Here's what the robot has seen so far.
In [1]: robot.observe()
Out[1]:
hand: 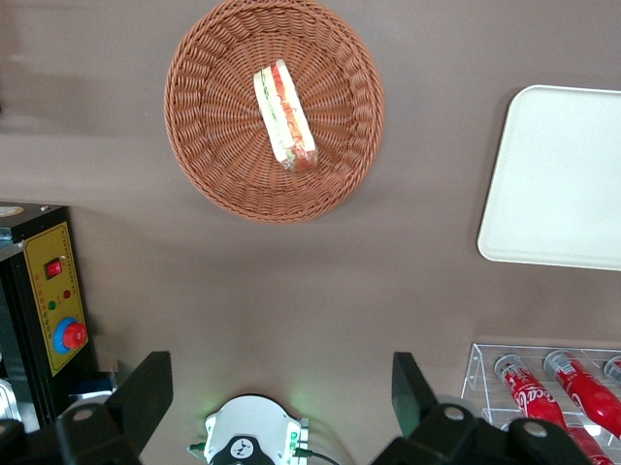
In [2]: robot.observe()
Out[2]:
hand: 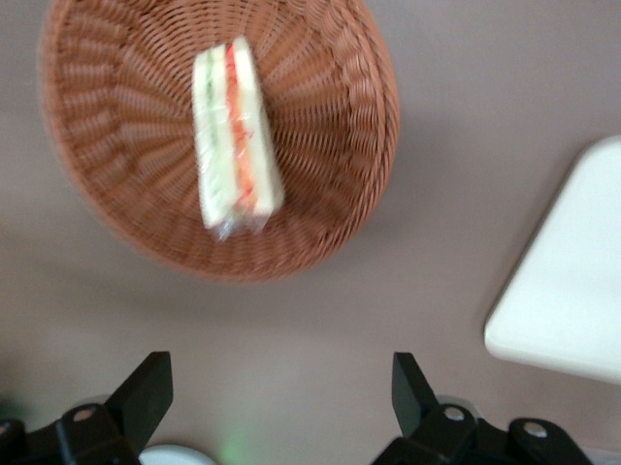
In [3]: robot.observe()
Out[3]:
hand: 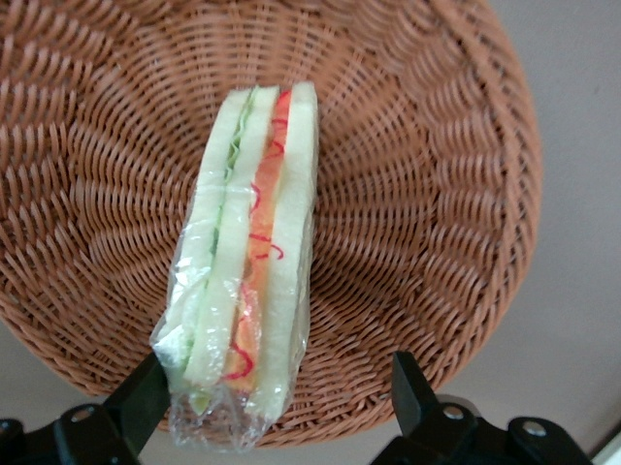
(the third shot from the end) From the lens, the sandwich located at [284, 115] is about 460 millimeters away.
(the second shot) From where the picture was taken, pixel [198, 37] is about 317 millimeters away.
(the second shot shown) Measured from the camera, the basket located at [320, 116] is 343 millimeters away.
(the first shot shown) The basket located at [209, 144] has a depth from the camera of 559 millimeters.
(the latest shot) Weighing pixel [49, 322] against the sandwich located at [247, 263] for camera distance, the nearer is the sandwich located at [247, 263].
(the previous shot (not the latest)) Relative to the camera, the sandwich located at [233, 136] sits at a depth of 274 millimeters.
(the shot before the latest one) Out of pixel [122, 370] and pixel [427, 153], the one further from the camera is pixel [122, 370].
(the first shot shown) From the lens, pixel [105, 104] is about 553 millimeters away.
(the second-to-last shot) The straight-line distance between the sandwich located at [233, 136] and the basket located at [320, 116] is 101 millimeters.
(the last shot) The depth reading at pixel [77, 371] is 225 millimeters.
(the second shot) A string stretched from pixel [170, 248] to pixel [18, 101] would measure 198 millimeters.
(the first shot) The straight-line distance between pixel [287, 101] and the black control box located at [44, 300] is 464 millimeters.
